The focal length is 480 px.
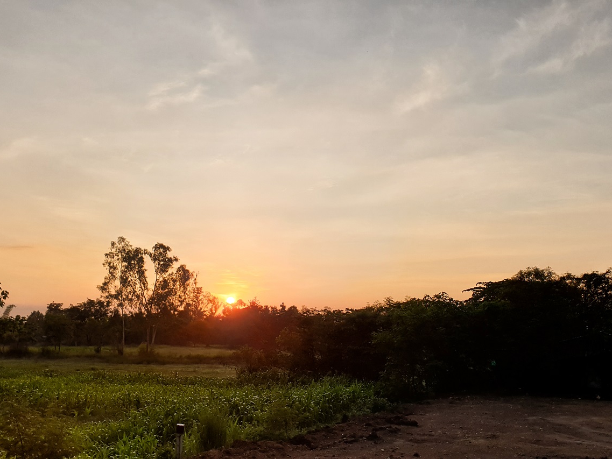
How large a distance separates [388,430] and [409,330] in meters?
6.43

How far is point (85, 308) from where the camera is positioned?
223 feet

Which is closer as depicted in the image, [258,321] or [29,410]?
[29,410]

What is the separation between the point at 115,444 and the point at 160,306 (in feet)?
132

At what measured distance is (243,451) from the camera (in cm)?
770

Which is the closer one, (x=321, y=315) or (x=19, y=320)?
(x=321, y=315)

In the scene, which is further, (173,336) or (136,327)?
(173,336)

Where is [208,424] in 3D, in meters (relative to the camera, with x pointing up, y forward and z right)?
(-3.43, 8.34, -1.72)

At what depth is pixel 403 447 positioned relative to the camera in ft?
27.8

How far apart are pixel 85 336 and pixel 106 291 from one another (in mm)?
18054

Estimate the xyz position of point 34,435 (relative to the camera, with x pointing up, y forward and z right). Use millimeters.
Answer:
(-2847, 6501, -3756)

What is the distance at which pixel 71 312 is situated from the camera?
219 ft

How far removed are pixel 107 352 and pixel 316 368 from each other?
3100 cm

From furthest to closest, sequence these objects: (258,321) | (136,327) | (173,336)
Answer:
(173,336) > (136,327) > (258,321)

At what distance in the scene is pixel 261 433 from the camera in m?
8.98

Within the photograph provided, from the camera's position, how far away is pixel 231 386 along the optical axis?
16503mm

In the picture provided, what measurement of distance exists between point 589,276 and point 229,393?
43.5 ft

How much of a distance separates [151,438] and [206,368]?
23596mm

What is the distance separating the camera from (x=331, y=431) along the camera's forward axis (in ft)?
31.7

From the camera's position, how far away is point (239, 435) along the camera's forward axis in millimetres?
8729

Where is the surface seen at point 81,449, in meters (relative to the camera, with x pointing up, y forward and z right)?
(-3.62, 7.74, -3.68)

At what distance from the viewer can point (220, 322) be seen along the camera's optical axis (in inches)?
2721

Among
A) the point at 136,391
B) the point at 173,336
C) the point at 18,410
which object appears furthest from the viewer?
the point at 173,336
